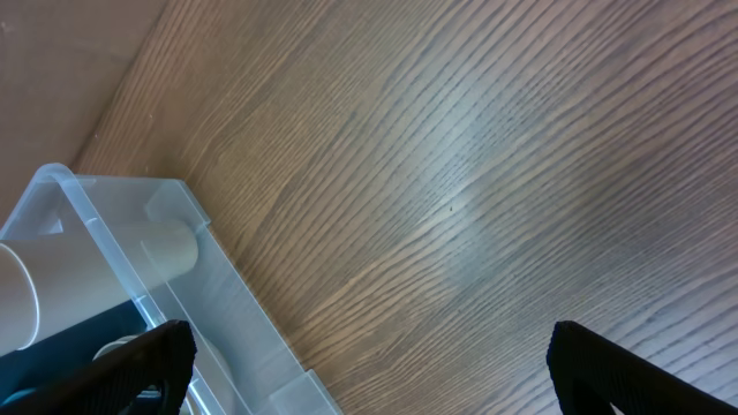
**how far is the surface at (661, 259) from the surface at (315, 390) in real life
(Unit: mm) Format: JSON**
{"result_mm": 346}

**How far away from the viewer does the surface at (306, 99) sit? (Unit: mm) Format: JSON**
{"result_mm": 370}

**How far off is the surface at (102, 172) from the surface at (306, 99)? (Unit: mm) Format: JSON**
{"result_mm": 327}

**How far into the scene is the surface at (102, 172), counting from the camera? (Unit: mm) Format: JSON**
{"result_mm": 498}

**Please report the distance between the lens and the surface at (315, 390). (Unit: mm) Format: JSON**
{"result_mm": 409}

